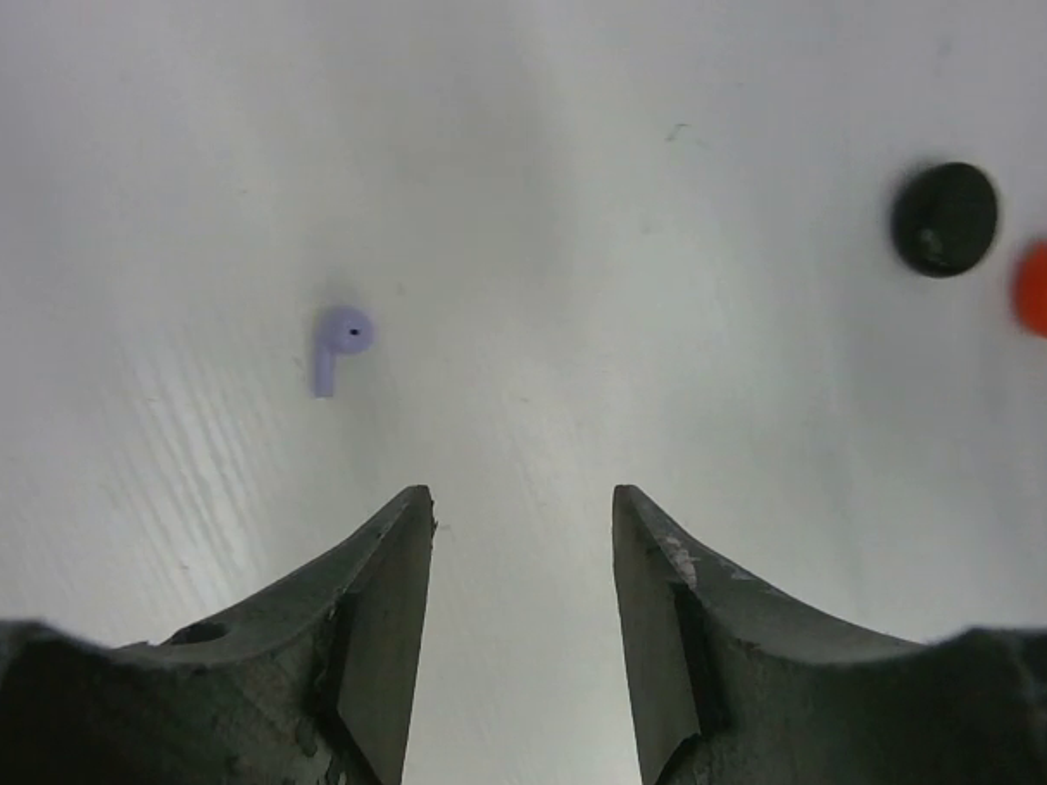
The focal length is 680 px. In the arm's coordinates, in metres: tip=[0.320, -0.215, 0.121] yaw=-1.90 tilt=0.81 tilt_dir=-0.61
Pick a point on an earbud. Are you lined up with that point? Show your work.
Earbud: pixel (344, 332)
Going straight down, the gripper lands at: (439, 435)
Gap right in the picture ~ -0.034 m
Gap up in the picture ~ 0.038 m
Picture right, in the arm's axes = (cos(yaw), sin(yaw)) = (cos(-1.90), sin(-1.90)) = (-0.323, -0.946)
Picture up, in the arm's axes = (-sin(yaw), cos(yaw)) = (0.946, -0.323)
Move = gap right * picture right + gap up * picture up = -0.034 * (-0.323, -0.946) + 0.038 * (0.946, -0.323) = (0.047, 0.020) m
Goal = tip + move = (0.320, -0.215) + (0.047, 0.020) = (0.367, -0.195) m
Length of the move = sqrt(0.047**2 + 0.020**2) = 0.051 m
Lined up (within 0.02 m)? 0.051 >= 0.02, so no
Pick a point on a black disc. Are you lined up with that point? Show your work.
Black disc: pixel (946, 211)
Going straight down, the gripper lands at: (439, 435)
Gap right in the picture ~ 0.213 m
Gap up in the picture ~ 0.090 m
Picture right, in the arm's axes = (cos(yaw), sin(yaw)) = (cos(-1.90), sin(-1.90)) = (-0.323, -0.946)
Picture up, in the arm's axes = (-sin(yaw), cos(yaw)) = (0.946, -0.323)
Move = gap right * picture right + gap up * picture up = 0.213 * (-0.323, -0.946) + 0.090 * (0.946, -0.323) = (0.016, -0.231) m
Goal = tip + move = (0.320, -0.215) + (0.016, -0.231) = (0.336, -0.446) m
Length of the move = sqrt(0.016**2 + (-0.231)**2) = 0.232 m
Lined up (within 0.02 m)? 0.232 >= 0.02, so no
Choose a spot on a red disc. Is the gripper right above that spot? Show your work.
Red disc: pixel (1042, 292)
Going straight down, the gripper lands at: (439, 435)
Gap right in the picture ~ 0.279 m
Gap up in the picture ~ 0.057 m
Picture right, in the arm's axes = (cos(yaw), sin(yaw)) = (cos(-1.90), sin(-1.90)) = (-0.323, -0.946)
Picture up, in the arm's axes = (-sin(yaw), cos(yaw)) = (0.946, -0.323)
Move = gap right * picture right + gap up * picture up = 0.279 * (-0.323, -0.946) + 0.057 * (0.946, -0.323) = (-0.036, -0.282) m
Goal = tip + move = (0.320, -0.215) + (-0.036, -0.282) = (0.284, -0.497) m
Length of the move = sqrt((-0.036)**2 + (-0.282)**2) = 0.284 m
Lined up (within 0.02 m)? 0.284 >= 0.02, so no
